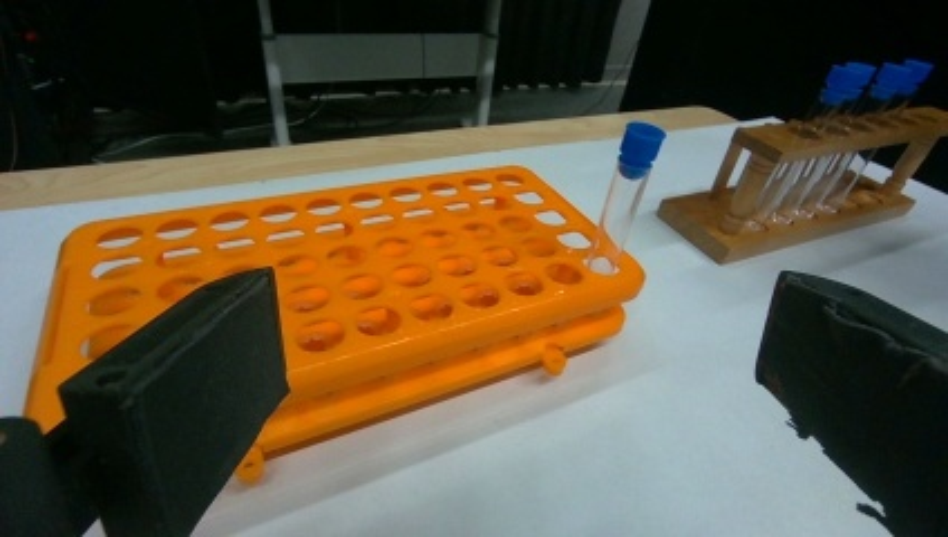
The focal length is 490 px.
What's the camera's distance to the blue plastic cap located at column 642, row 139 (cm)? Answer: 19 centimeters.
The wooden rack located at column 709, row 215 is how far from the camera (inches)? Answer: 14 inches.
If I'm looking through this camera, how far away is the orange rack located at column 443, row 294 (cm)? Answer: 21 centimeters.
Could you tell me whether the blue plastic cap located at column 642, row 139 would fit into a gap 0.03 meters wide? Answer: Yes.
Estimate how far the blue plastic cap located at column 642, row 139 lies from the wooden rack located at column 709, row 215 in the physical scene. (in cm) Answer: 20 centimeters.
